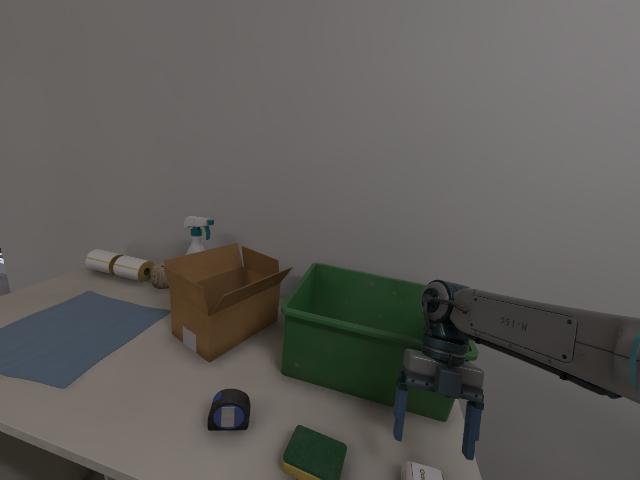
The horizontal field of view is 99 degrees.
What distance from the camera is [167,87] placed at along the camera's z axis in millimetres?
877

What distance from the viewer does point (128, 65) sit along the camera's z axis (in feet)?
2.915

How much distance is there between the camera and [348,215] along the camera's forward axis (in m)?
0.849

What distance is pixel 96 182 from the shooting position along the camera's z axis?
104.0 centimetres

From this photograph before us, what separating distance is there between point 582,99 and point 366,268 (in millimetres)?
672

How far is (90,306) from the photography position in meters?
0.797

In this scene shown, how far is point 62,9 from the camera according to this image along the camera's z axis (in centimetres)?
89.1

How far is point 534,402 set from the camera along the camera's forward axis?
0.865 meters

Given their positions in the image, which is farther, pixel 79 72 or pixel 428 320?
pixel 79 72

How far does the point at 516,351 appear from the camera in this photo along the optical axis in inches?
12.47

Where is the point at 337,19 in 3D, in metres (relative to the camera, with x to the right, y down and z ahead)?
(0.046, -0.577, 0.720)

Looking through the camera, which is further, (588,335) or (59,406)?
(59,406)

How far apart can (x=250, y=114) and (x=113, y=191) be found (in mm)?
629

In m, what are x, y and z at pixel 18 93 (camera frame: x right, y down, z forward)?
(-1.115, -0.542, 1.017)

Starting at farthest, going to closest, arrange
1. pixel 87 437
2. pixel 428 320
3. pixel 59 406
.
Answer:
pixel 59 406
pixel 87 437
pixel 428 320

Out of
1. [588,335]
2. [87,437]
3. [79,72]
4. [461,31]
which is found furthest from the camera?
[79,72]

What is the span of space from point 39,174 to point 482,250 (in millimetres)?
1636

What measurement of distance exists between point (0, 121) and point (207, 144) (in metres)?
0.908

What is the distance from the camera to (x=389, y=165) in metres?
0.784

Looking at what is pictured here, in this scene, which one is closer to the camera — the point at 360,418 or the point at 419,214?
the point at 360,418

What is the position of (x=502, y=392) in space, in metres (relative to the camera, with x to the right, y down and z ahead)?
(0.585, 0.489, 0.881)

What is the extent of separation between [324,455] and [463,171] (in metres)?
0.722

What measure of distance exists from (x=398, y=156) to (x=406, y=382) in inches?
22.79
